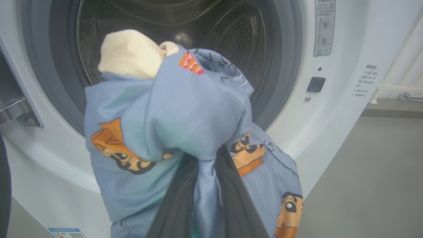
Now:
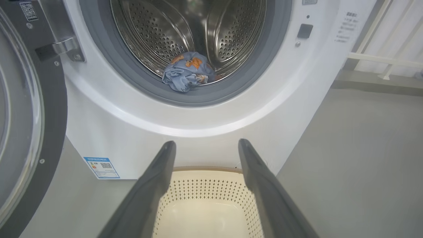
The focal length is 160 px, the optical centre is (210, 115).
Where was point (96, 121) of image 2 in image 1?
[58, 191]
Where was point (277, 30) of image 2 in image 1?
[283, 85]
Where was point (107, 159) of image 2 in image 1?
[77, 229]
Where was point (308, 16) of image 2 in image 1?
[320, 69]
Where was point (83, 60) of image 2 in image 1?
[38, 125]
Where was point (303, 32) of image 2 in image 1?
[314, 85]
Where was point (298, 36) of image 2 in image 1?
[309, 90]
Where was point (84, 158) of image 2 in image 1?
[49, 228]
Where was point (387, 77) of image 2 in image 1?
[375, 101]
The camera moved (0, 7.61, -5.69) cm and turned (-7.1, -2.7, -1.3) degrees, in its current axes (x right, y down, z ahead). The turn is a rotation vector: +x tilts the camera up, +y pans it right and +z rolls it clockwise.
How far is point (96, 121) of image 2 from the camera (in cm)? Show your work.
Same point in image 1: (58, 191)
Lens distortion: too large to triangulate
Depth by eye ≈ 33.5 cm
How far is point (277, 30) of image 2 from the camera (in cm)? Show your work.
Same point in image 1: (283, 85)
Lens distortion: small
Corrected for the turn = (283, 85) rotated by (7.1, 2.7, 1.3) degrees = (296, 65)
Disparity in y = 65 - 30 = 35 px
Pixels from centre = 65 - 115 = -50 px
Depth = (focal length * move down - pixels from centre * move ahead) / disparity = (160 * 7.61 - (-50) * (-5.69)) / 35 = (1217.6 - 284.5) / 35 = 933.1 / 35 = 26.7 cm
